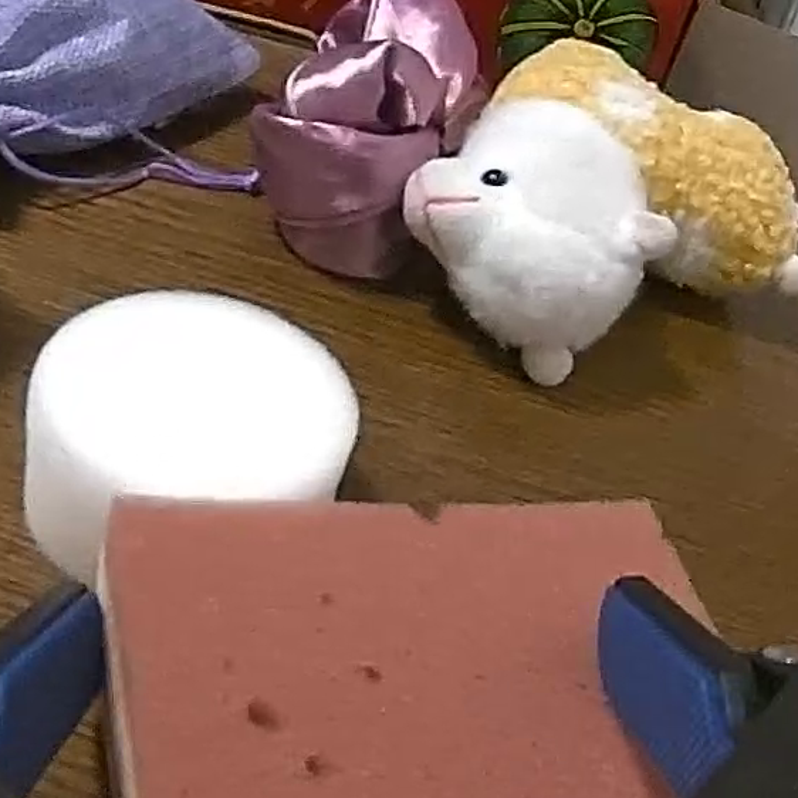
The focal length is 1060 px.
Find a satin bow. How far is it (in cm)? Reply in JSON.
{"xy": [386, 95], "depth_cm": 26.3}
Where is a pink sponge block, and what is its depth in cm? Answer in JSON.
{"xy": [354, 697], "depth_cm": 12.0}
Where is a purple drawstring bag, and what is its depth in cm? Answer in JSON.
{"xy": [63, 44], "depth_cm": 28.7}
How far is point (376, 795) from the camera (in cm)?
10.8
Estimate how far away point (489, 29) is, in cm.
38.4
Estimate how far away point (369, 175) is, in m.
0.263
